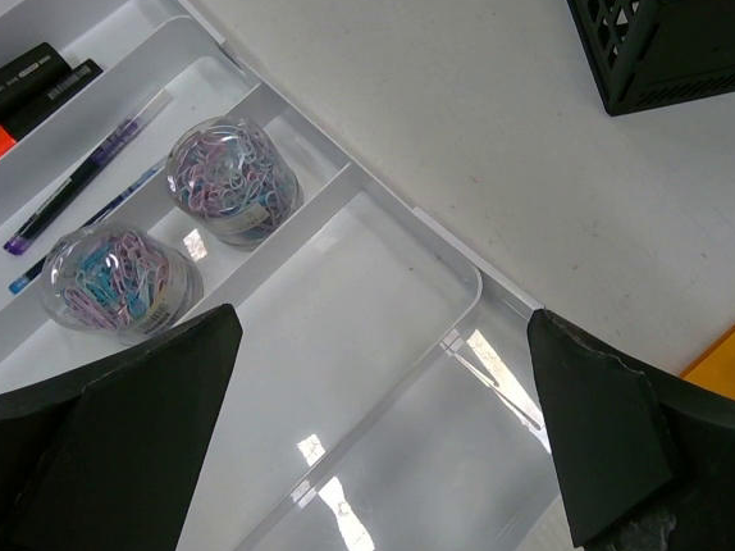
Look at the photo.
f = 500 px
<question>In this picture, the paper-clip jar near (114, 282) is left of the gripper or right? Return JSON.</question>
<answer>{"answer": "left"}</answer>
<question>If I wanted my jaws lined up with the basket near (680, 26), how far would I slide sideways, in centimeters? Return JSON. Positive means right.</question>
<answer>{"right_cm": 13.6}</answer>
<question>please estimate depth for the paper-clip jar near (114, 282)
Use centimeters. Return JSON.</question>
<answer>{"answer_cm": 24.3}</answer>
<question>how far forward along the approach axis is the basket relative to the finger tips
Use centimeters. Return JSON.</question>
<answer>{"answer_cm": 15.5}</answer>
